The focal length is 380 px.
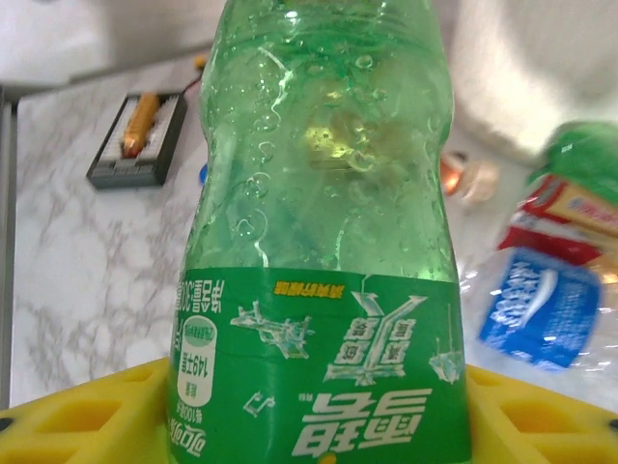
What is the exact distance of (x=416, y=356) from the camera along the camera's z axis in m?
0.061

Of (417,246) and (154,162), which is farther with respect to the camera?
(154,162)

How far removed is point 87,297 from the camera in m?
0.283

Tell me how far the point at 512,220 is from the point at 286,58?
0.744 feet

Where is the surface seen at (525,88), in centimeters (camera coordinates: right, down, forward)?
(17.7, -11.9, 30.7)

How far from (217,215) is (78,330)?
255mm

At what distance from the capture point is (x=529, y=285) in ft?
0.658

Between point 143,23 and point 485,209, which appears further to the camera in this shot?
point 143,23

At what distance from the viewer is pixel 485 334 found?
0.216 m

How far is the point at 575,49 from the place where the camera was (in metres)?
0.267

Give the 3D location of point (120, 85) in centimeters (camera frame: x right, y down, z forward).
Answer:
(-24.2, -19.2, 48.5)

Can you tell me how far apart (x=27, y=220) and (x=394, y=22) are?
376mm

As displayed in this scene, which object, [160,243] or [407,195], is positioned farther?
[160,243]

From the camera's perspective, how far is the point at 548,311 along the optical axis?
195 millimetres

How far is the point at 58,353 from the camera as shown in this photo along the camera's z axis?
0.256 m

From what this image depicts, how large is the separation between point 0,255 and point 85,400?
32.6 centimetres

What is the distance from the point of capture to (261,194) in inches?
2.65
